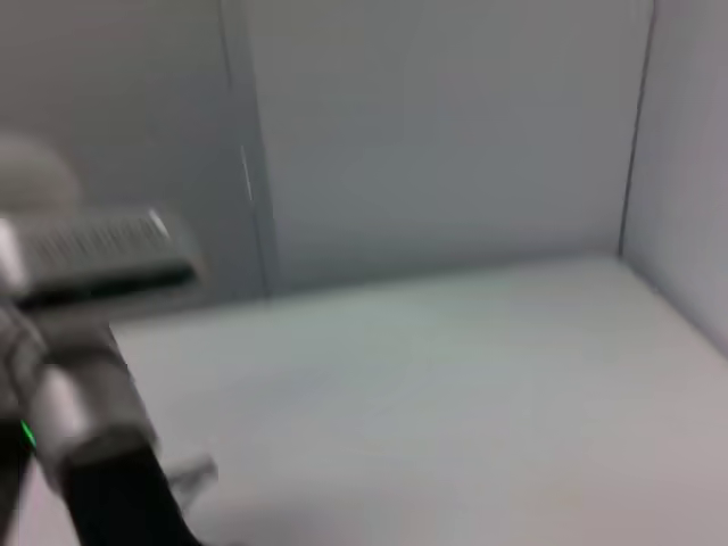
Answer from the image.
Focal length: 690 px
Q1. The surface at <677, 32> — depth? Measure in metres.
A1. about 0.616 m

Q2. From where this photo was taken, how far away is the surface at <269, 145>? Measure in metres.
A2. about 0.678 m

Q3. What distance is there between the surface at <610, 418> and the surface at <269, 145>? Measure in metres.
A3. about 0.398 m

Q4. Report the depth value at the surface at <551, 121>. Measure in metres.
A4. about 0.692 m

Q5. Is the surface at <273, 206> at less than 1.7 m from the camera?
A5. yes

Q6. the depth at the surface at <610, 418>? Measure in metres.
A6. about 0.537 m

